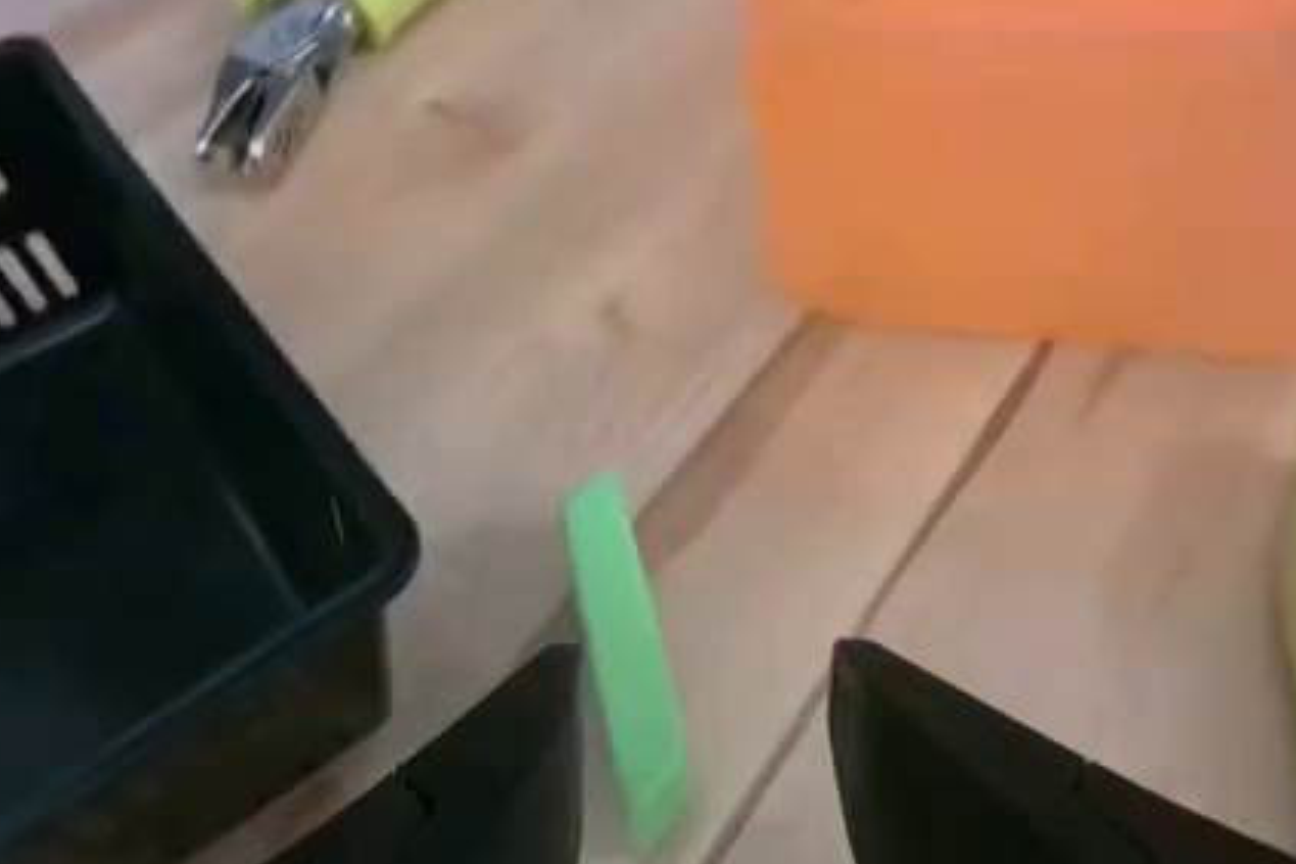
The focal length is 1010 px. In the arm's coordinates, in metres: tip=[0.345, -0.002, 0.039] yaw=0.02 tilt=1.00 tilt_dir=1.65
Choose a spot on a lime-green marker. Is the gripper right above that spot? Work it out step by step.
Lime-green marker: pixel (629, 693)
Spot straight below the gripper: (733, 854)
Gap right in the picture ~ -0.014 m
Gap up in the picture ~ 0.015 m
Picture right, in the arm's axes = (cos(yaw), sin(yaw)) = (cos(0.02), sin(0.02)) = (1.000, 0.020)
Picture up, in the arm's axes = (-sin(yaw), cos(yaw)) = (-0.020, 1.000)
Move = gap right * picture right + gap up * picture up = -0.014 * (1.000, 0.020) + 0.015 * (-0.020, 1.000) = (-0.014, 0.015) m
Goal = tip + move = (0.345, -0.002) + (-0.014, 0.015) = (0.331, 0.013) m
Length of the move = sqrt((-0.014)**2 + 0.015**2) = 0.021 m
Lined up (within 0.02 m)? 0.021 >= 0.02, so no
